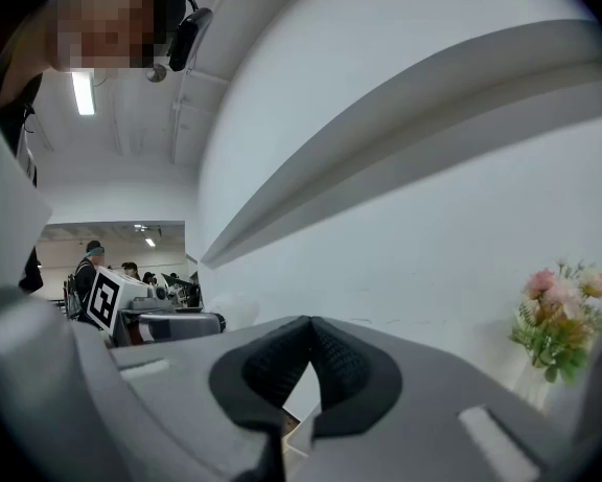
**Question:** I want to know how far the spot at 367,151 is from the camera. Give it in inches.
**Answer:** 16.5 in

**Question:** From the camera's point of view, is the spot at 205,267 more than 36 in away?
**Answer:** Yes

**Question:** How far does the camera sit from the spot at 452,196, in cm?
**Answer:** 26.4 cm

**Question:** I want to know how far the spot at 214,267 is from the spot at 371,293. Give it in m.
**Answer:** 2.224 m

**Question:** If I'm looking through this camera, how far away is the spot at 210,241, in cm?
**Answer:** 136.6 cm

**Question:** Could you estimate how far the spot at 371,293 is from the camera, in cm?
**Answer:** 42.9 cm

